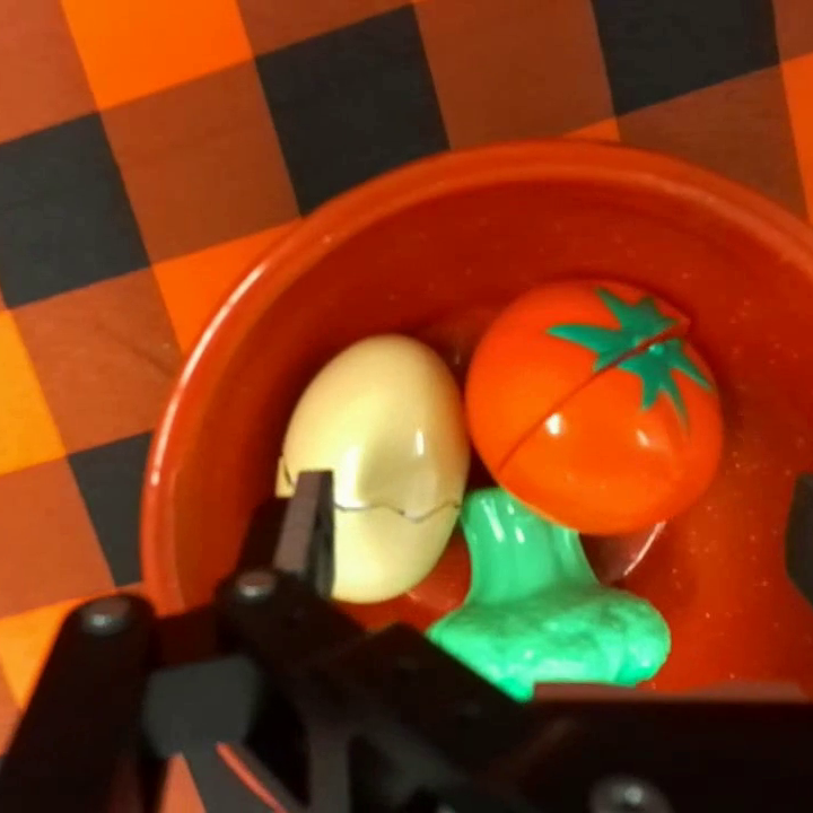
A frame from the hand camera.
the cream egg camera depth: 184 mm.
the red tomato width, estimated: 52 mm.
